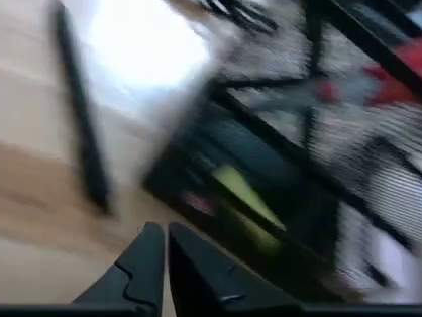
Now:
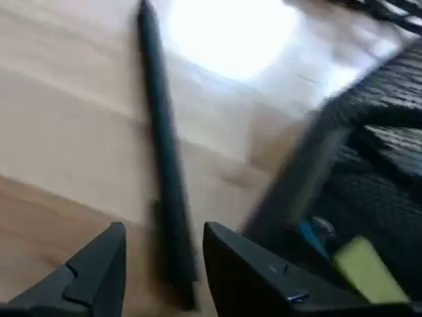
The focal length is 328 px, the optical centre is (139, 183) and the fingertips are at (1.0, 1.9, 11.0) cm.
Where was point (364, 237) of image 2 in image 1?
[232, 165]
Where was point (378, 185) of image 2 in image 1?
[238, 131]
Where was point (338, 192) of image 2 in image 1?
[213, 137]
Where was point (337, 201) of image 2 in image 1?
[212, 143]
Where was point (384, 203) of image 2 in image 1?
[242, 143]
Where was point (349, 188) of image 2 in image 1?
[220, 134]
